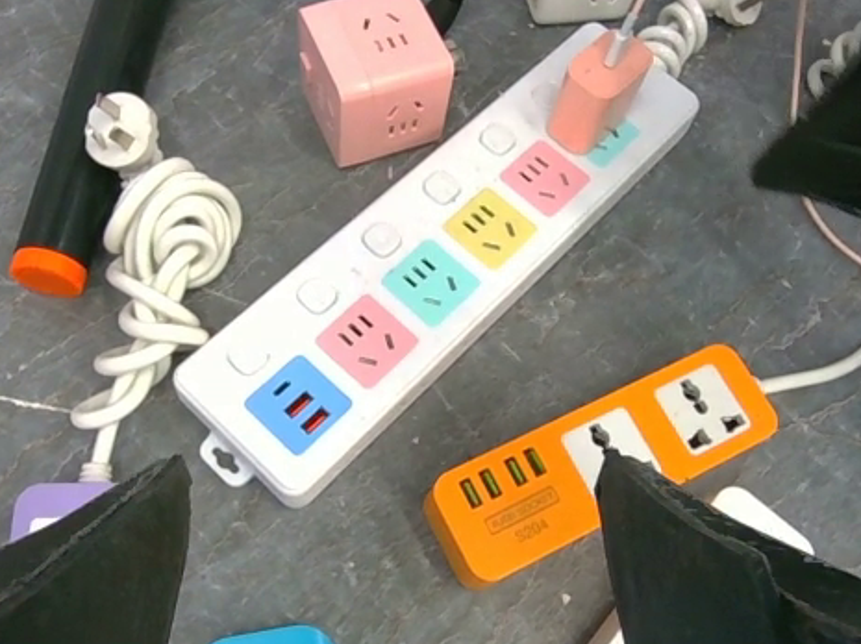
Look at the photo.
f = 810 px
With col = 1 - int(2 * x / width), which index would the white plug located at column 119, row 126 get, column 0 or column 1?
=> column 1
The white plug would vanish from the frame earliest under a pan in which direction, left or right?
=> right
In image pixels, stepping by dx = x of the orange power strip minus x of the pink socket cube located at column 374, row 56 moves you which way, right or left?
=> right
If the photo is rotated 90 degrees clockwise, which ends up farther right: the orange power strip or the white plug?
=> the white plug
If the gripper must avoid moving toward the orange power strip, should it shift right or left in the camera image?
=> left
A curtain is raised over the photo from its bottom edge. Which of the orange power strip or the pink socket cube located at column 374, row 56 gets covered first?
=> the orange power strip
